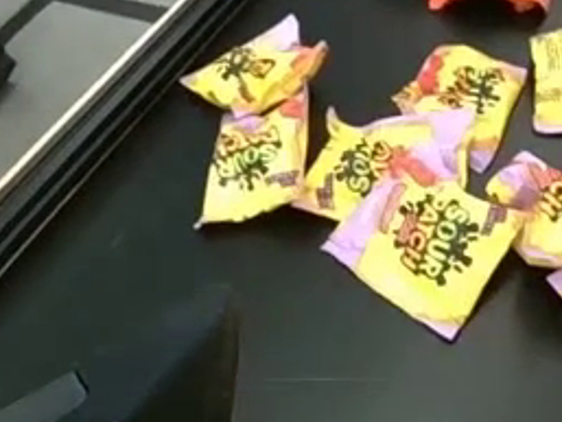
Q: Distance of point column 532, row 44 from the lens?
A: 38.4 centimeters
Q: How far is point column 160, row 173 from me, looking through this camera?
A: 39.3 centimeters
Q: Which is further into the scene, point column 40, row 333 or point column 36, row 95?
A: Point column 36, row 95
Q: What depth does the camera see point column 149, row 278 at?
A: 35.0 centimeters
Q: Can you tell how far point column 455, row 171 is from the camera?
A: 34.1 centimeters
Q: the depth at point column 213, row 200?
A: 35.7 centimeters
